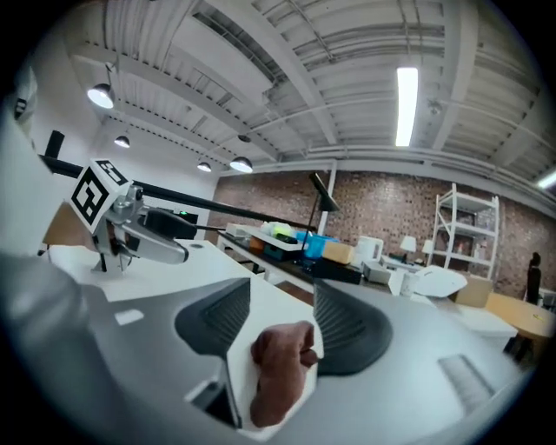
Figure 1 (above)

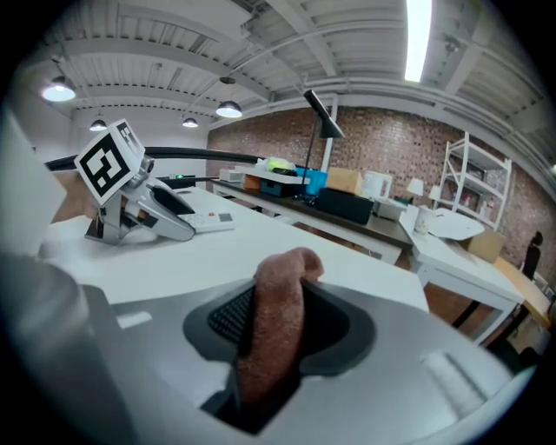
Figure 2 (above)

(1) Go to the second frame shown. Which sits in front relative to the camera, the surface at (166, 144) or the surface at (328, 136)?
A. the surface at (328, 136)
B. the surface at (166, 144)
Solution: A.
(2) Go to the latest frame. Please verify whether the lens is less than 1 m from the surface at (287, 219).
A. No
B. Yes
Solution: A.
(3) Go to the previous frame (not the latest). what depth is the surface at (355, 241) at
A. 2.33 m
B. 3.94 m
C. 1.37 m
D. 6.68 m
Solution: A.
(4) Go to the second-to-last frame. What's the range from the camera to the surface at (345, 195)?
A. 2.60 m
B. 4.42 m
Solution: A.
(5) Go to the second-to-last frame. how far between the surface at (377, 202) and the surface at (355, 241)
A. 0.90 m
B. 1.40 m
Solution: A.
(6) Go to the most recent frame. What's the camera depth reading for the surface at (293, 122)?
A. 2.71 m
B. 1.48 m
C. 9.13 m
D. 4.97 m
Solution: A.
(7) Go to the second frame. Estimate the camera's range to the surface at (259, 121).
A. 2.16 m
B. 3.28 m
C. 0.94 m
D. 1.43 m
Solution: B.
